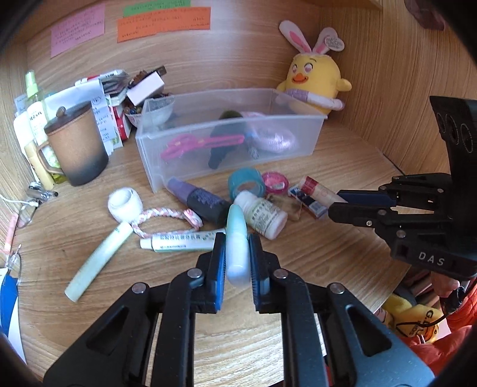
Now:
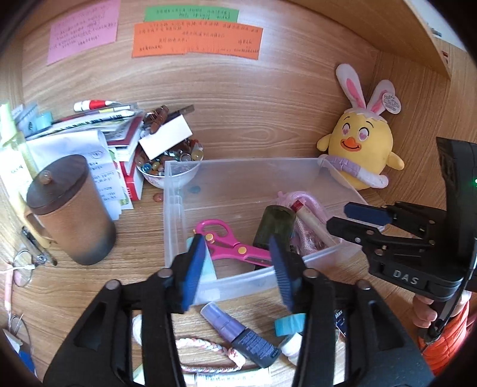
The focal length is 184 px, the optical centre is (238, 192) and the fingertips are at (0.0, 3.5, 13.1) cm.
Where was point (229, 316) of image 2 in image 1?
[187, 183]
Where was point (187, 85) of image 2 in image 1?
[159, 55]
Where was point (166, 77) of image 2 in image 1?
[143, 53]
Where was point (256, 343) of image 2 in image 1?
[206, 193]
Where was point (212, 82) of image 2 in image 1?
[178, 51]
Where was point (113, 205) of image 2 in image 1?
[107, 145]
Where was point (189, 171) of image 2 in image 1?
[165, 108]
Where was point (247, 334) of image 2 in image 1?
[200, 189]
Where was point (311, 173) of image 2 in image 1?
[266, 100]
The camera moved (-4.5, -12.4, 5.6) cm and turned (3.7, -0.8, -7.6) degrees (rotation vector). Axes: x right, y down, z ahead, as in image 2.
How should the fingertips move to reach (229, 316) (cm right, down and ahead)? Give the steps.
Match in image 1: (187, 183)
Lens distortion: too large to triangulate
Depth: about 14.7 cm
Right of the camera: about -0.9 cm
Down from the camera: about 11.9 cm
From the fingertips = (right, down, depth) - fingertips = (-0.9, 11.9, 14.7) - (0.0, 3.5, 13.1) = (-0.9, 8.4, 1.6) cm
Is that point where the fingertips would close? no
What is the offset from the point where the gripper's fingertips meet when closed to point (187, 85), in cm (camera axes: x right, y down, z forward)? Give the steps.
Match in image 1: (159, 55)
Lens distortion: too large to triangulate
Depth: about 25.5 cm
Right of the camera: about -8.4 cm
Down from the camera: about -17.6 cm
From the fingertips = (right, down, depth) - fingertips = (-8.4, -17.6, 25.5) - (0.0, 3.5, 13.1) = (-8.4, -21.1, 12.4) cm
Is that point where the fingertips would close? no
